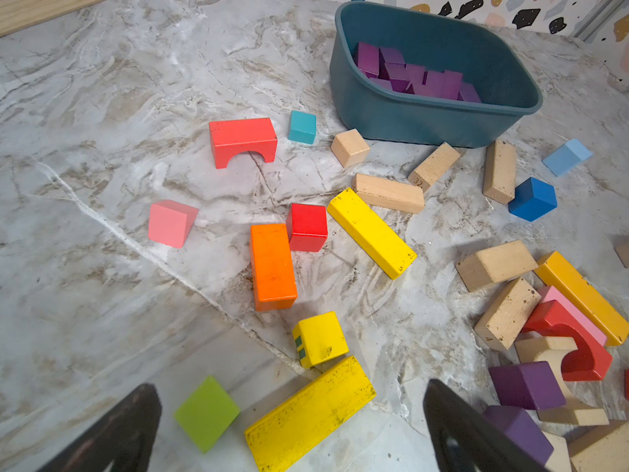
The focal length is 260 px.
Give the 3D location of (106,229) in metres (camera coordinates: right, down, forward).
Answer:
(-0.162, -0.004, 0.193)

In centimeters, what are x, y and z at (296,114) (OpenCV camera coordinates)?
(-2.1, -12.0, 28.3)

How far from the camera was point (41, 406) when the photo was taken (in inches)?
5.54

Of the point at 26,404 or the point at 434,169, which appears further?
the point at 434,169

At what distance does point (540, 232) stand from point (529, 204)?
0.039 metres

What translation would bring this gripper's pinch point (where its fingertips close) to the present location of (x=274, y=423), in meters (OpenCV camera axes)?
(-0.017, 0.057, 0.068)

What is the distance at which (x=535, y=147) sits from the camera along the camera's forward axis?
406 mm

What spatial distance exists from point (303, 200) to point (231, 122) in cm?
9.2

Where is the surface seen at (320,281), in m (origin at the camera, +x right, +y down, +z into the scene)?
(0.004, 0.036, 0.225)

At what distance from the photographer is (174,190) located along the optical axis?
0.223 m

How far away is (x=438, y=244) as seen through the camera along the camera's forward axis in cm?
27.8

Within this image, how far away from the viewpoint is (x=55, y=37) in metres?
0.258

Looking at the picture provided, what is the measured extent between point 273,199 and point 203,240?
73 millimetres

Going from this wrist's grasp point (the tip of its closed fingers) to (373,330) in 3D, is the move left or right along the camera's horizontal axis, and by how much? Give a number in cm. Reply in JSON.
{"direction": "right", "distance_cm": 5.5}

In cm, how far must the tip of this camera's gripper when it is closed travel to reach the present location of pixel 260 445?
9.1

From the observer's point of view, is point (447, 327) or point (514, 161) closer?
point (447, 327)

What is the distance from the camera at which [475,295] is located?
0.865 ft

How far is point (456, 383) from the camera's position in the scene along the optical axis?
22.1 centimetres

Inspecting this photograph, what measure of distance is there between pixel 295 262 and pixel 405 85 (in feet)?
0.874

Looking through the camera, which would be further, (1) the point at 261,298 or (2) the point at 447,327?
(2) the point at 447,327

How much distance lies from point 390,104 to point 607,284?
30.4 centimetres

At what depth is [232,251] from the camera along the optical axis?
0.702ft

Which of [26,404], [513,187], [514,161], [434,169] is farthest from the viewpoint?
[514,161]

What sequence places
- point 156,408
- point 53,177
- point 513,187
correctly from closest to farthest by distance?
point 156,408, point 53,177, point 513,187

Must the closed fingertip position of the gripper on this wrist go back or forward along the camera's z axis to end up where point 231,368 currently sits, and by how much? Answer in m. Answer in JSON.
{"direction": "forward", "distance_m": 0.085}

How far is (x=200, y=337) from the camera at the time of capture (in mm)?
181

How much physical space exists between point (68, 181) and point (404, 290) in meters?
0.296
